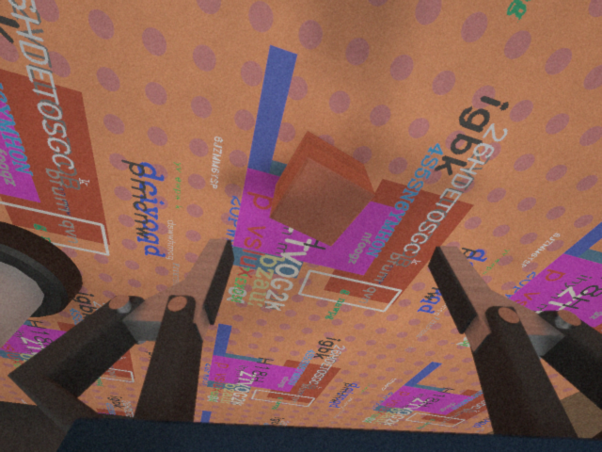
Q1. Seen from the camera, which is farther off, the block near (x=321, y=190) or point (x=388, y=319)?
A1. It would be point (x=388, y=319).

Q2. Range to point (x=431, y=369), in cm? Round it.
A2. Approximately 31 cm.

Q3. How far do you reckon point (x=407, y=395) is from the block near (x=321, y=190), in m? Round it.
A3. It comes to 0.35 m.

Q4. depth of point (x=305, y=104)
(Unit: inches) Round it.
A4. Estimated at 5 in.

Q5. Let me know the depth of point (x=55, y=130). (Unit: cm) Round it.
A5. 15 cm, roughly.

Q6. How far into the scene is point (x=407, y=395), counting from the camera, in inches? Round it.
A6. Looks like 14 in.

